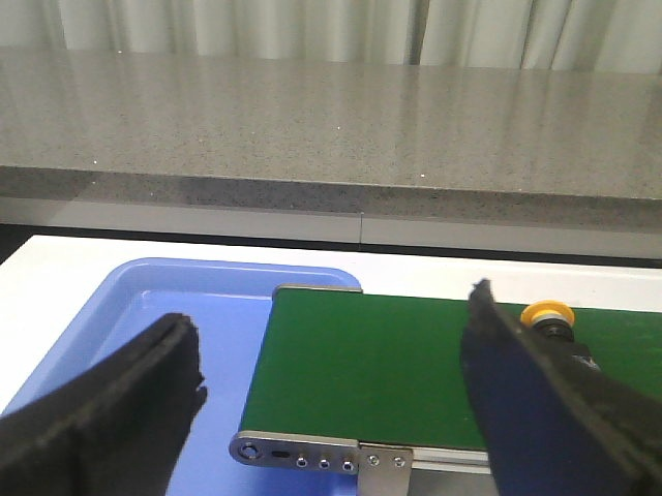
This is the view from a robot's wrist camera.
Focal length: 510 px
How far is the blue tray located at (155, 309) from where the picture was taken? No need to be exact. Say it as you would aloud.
Twenty-one inches
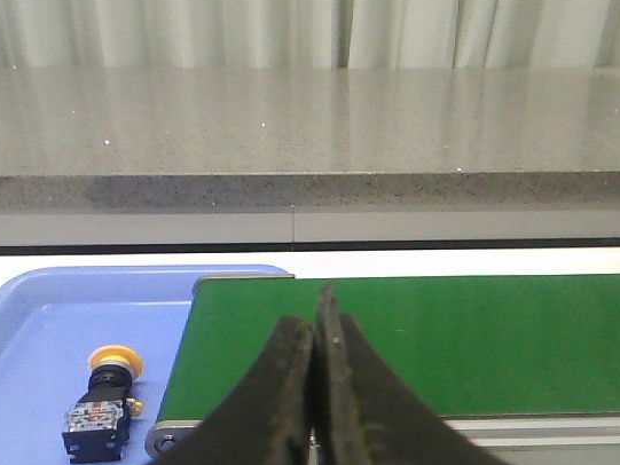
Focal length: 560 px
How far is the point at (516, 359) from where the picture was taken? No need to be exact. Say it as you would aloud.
Fourteen inches
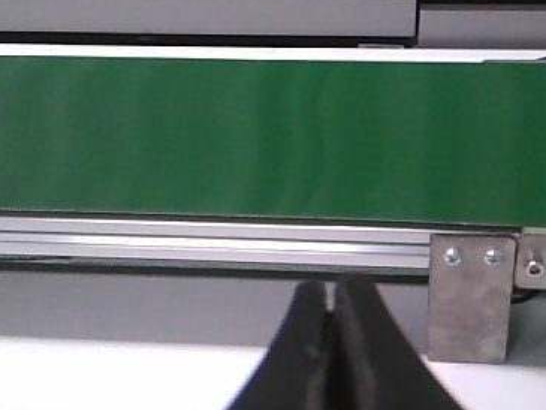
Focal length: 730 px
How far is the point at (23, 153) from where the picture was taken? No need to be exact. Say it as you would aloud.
Fourteen inches
